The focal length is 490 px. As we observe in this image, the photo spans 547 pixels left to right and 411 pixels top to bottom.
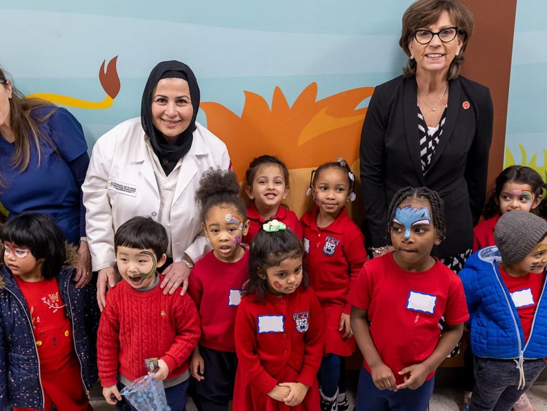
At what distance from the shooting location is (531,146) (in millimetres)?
2727

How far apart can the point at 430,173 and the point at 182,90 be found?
1225 mm

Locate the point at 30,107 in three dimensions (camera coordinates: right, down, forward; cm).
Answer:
(-120, -48, 246)

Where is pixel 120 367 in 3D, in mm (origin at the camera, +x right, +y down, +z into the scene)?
(-701, 739, 2277)

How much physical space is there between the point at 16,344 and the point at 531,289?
2.34 metres

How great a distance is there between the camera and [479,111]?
7.73 feet

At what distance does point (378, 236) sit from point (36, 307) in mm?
1605

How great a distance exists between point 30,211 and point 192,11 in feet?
4.18

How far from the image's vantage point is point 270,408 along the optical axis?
2174 mm

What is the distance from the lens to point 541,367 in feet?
7.71

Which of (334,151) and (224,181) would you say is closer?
(224,181)

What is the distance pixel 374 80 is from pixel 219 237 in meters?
1.22

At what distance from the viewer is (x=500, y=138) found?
2714 millimetres

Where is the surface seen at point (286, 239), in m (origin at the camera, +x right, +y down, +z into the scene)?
(0.06, 0.14, 2.08)

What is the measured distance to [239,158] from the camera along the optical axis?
8.95 feet

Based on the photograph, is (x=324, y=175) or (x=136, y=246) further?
(x=324, y=175)

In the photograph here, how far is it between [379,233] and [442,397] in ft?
3.98

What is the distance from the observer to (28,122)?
94.3 inches

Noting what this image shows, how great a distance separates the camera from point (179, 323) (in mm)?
2226

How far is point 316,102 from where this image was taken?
2.66 meters
